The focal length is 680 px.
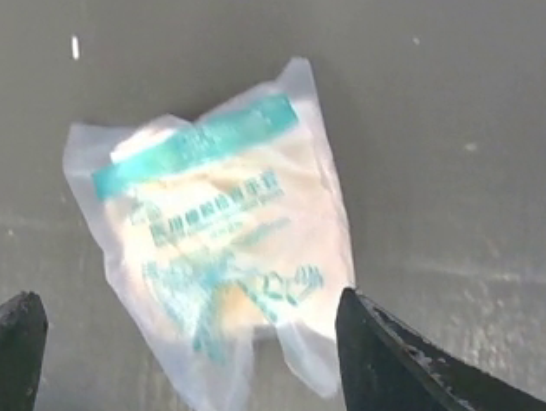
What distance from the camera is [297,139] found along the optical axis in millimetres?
209

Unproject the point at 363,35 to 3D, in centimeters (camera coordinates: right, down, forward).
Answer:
(3.0, -5.8, 23.6)

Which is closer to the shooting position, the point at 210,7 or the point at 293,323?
the point at 293,323

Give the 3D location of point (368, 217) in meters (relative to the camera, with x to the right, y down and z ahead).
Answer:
(0.032, 0.004, 0.239)

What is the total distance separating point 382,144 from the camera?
0.779ft

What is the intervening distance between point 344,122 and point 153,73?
0.069m

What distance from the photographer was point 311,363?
0.674 feet

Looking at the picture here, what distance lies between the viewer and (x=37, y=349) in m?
0.137

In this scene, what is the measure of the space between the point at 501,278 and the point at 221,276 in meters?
0.099

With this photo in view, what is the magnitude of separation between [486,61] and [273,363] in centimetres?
12.7

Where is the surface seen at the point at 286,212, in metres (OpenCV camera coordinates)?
(0.004, 0.002, 0.204)

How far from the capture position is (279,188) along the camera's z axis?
0.205 m

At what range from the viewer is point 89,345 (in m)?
0.245

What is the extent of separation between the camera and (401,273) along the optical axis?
23.9cm

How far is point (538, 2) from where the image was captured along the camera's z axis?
234mm

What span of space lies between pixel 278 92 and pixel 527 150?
0.289 ft

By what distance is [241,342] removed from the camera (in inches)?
8.48

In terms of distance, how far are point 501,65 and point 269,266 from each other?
0.106 meters

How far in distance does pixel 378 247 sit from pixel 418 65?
2.49 inches

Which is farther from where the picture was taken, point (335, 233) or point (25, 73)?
point (25, 73)

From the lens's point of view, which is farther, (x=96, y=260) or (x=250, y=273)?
(x=96, y=260)
